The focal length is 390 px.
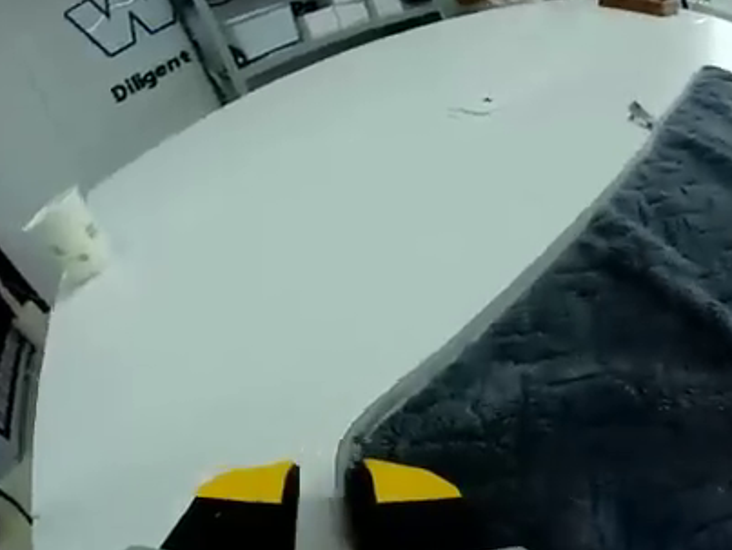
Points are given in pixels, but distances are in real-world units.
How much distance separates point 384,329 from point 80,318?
289 millimetres

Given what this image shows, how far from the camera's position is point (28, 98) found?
1.490 metres

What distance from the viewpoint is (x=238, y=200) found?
340mm

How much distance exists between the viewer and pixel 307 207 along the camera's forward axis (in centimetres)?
29.0

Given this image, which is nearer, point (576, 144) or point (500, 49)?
point (576, 144)

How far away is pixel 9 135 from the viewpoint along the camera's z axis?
4.964 feet

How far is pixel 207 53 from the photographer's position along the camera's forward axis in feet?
6.273

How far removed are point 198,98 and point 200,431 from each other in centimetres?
248.6

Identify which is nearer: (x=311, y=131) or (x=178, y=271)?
(x=178, y=271)

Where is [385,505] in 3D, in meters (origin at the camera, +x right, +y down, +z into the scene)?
(0.006, 0.054, 0.080)

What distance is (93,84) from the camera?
67.19 inches

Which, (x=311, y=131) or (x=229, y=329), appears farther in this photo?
(x=311, y=131)

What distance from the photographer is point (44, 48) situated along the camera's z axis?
1.402 m

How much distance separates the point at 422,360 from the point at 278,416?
0.068m

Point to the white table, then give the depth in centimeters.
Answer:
(278,258), 25.1 centimeters

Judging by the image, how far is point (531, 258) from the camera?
0.615 feet

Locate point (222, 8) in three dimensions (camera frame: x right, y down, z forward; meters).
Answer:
(-0.836, -1.698, 1.866)

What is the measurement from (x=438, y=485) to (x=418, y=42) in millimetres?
837

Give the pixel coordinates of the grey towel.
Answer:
(660, 367)
